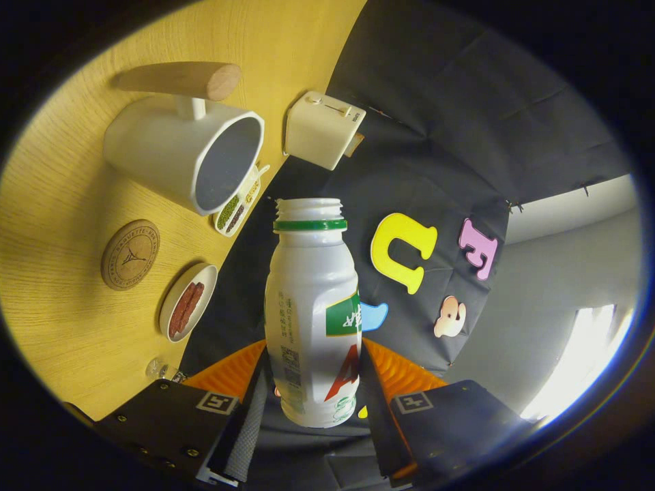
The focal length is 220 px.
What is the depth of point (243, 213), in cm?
46.6
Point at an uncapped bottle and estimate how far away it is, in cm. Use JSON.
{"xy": [312, 320], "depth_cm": 9.6}
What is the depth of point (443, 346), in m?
0.933
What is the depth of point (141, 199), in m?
0.151
